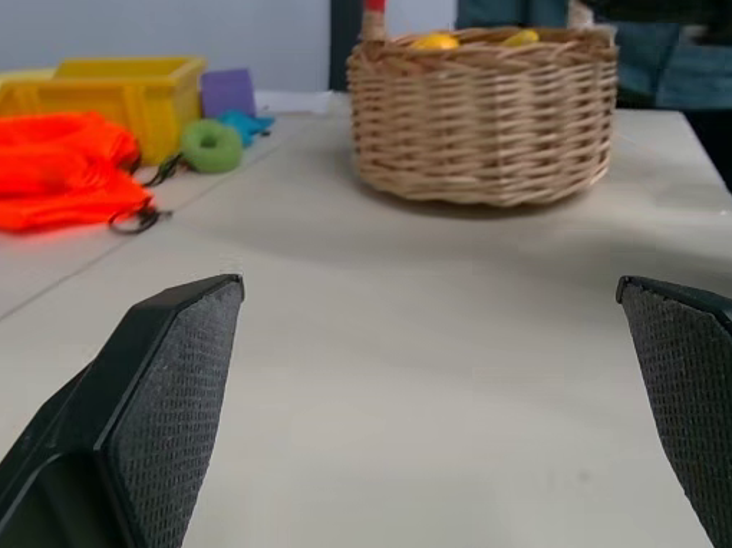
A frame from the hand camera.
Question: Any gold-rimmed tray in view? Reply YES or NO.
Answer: NO

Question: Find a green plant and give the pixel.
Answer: not in frame

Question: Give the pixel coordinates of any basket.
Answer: (481,124)

